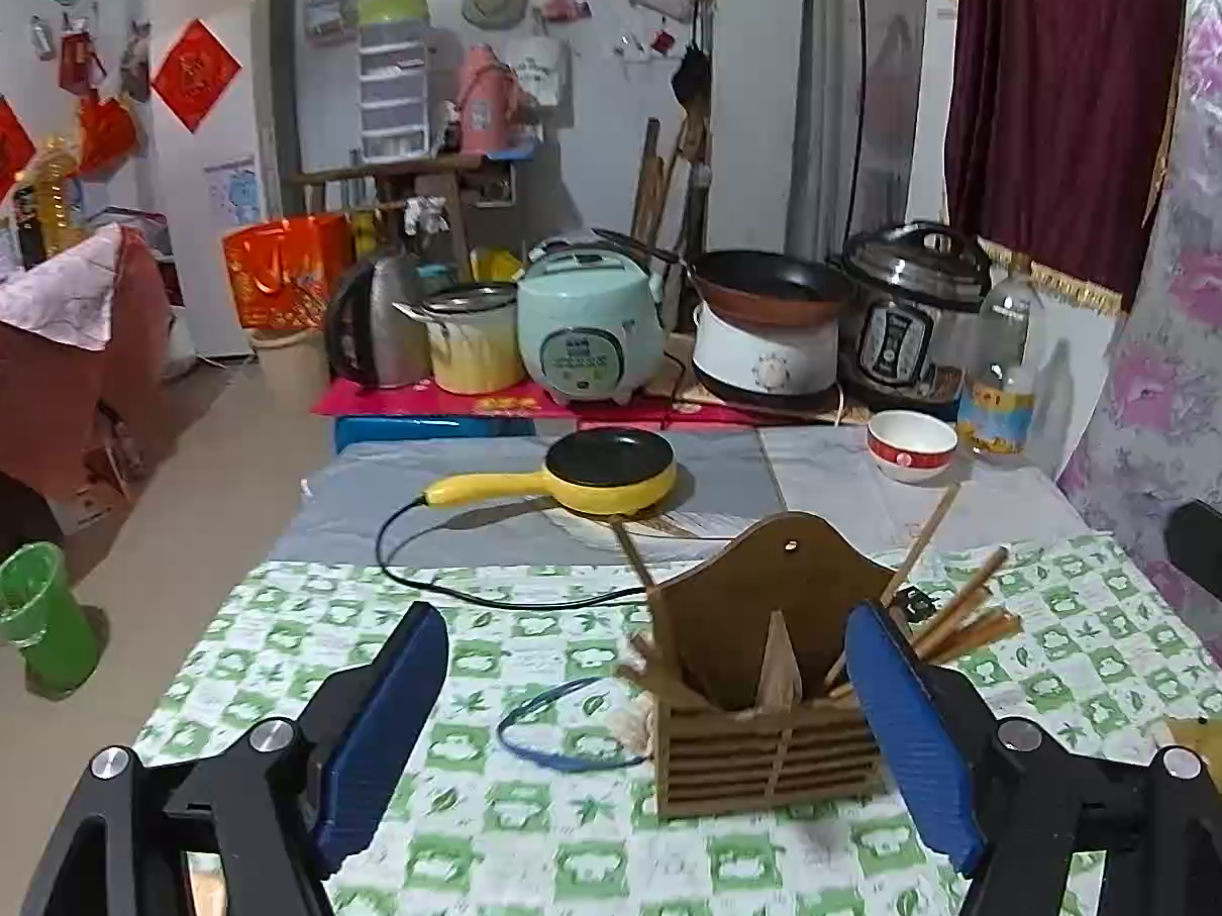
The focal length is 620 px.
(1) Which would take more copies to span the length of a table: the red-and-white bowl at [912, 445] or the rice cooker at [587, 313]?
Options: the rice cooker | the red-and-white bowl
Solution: the red-and-white bowl
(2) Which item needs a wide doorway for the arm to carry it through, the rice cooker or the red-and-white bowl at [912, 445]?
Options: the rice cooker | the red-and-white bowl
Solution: the rice cooker
